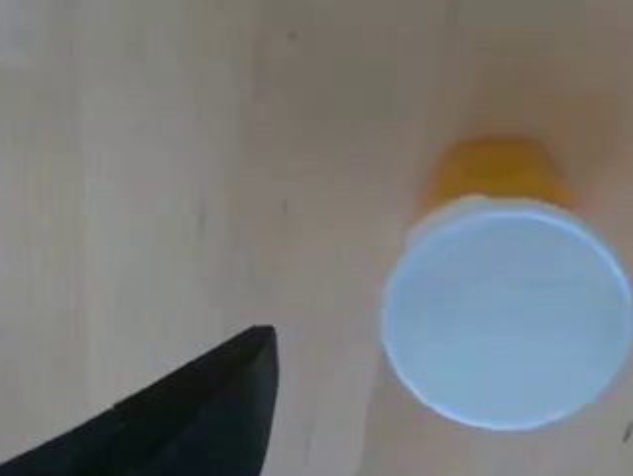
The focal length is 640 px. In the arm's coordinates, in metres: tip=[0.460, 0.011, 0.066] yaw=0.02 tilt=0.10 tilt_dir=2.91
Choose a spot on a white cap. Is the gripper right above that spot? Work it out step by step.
White cap: pixel (508, 323)
Where the gripper would land: (453, 341)
Gap right in the image ≈ 0.009 m
Gap up in the image ≈ 0.005 m
Image right, in the arm's axes = (cos(yaw), sin(yaw)) = (cos(0.02), sin(0.02)) = (1.000, 0.020)
Image up, in the arm's axes = (-sin(yaw), cos(yaw)) = (-0.020, 1.000)
Move = gap right × image right + gap up × image up = 0.009 × (1.000, 0.020) + 0.005 × (-0.020, 1.000) = (0.009, 0.005) m
Target = tip + move = (0.460, 0.011) + (0.009, 0.005) = (0.469, 0.016) m
Distance to move = √(0.009² + 0.005²) = 0.010 m
Lined up (within 0.02 m)? 0.010 < 0.02, so yes
